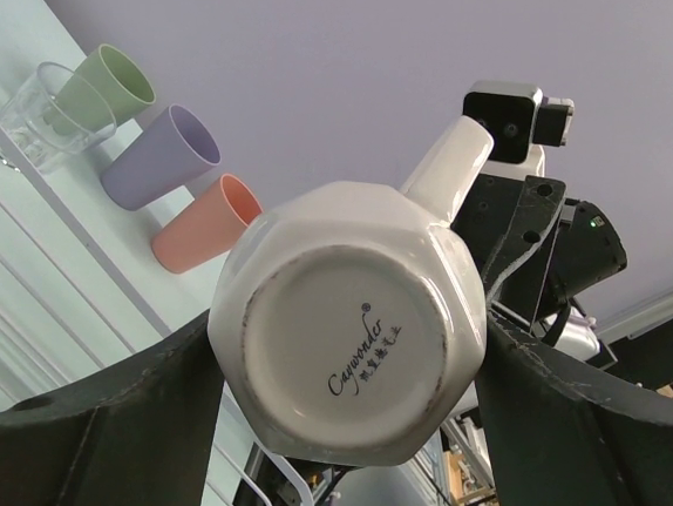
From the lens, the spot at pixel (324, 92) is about seventy-three centimetres away.
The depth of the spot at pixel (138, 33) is seventy-two centimetres.
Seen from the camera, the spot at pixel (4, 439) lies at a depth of five centimetres.
